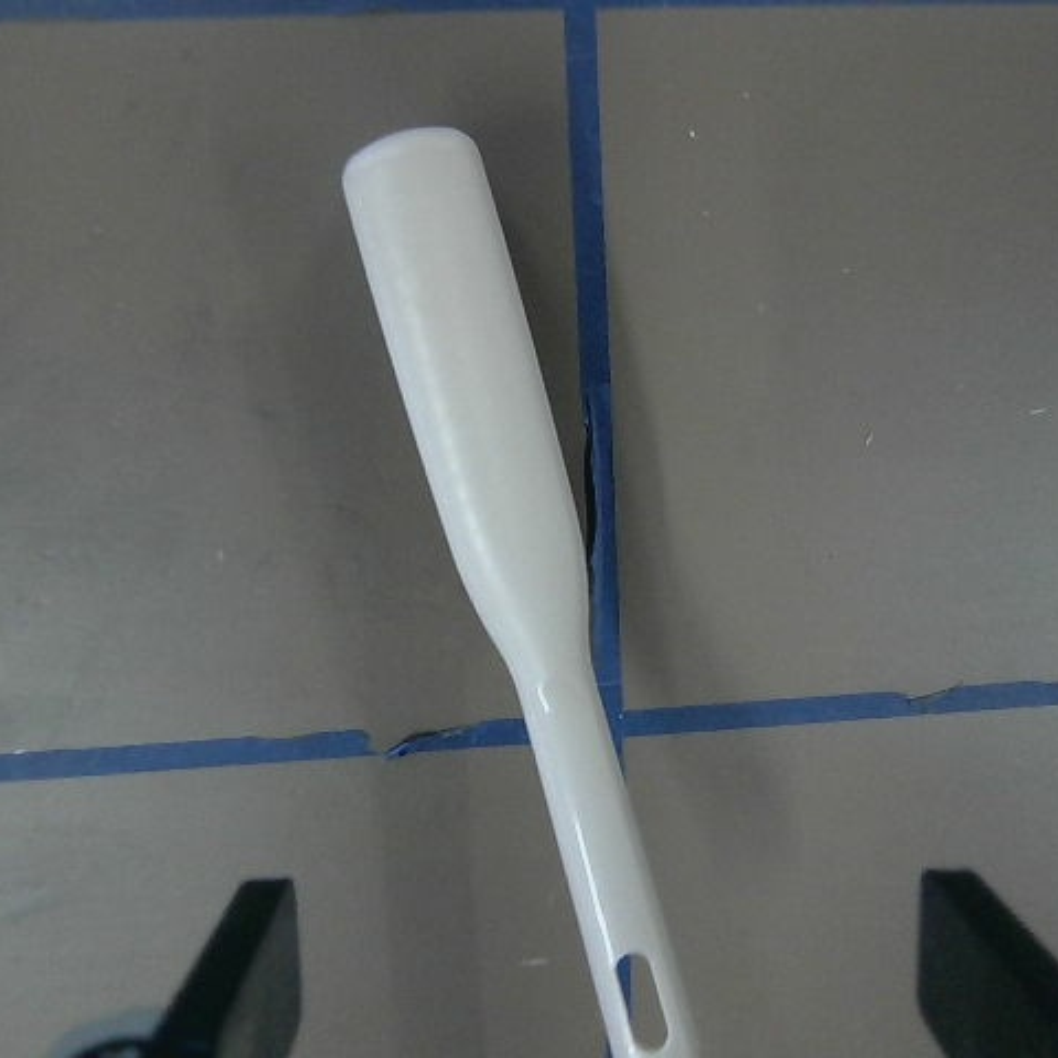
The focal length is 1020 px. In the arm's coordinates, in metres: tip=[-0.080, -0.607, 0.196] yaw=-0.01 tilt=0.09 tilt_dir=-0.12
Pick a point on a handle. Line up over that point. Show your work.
Handle: at (426, 225)
Where the gripper would land: (531, 681)
Offset right in the image ≈ -0.025 m
Offset up in the image ≈ 0.128 m
Image right, in the arm's axes = (cos(yaw), sin(yaw)) = (cos(-0.01), sin(-0.01)) = (1.000, -0.010)
Image up, in the arm's axes = (-sin(yaw), cos(yaw)) = (0.010, 1.000)
Move = offset right · image right + offset up · image up = -0.025 · (1.000, -0.010) + 0.128 · (0.010, 1.000) = (-0.024, 0.128) m
Goal = tip + move = (-0.080, -0.607) + (-0.024, 0.128) = (-0.104, -0.479) m
Length of the move = √((-0.024)² + 0.128²) = 0.130 m
Lined up before the move (within 0.02 m)? 0.130 ≥ 0.02, so no
